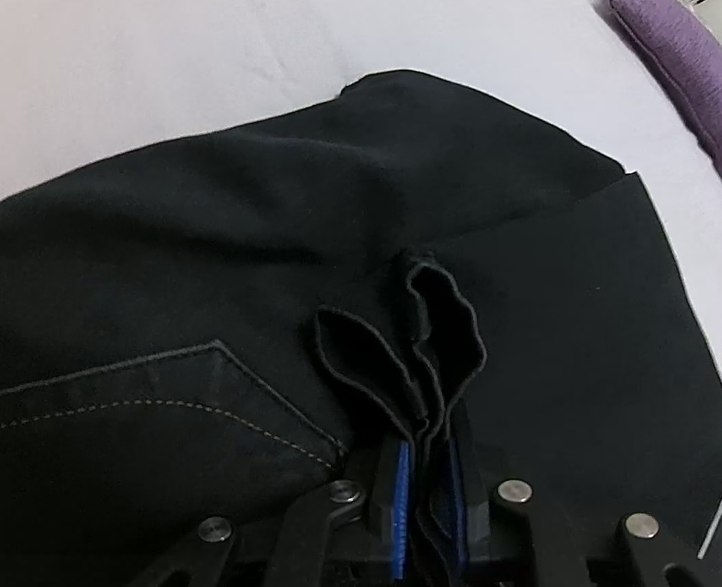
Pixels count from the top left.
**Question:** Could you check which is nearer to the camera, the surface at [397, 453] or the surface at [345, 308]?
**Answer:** surface at [397, 453]

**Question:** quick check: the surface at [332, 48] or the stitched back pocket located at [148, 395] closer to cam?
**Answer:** stitched back pocket located at [148, 395]

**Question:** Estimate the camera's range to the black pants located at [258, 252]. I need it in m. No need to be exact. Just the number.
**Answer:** 0.12

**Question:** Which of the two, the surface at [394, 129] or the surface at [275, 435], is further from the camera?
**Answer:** surface at [394, 129]

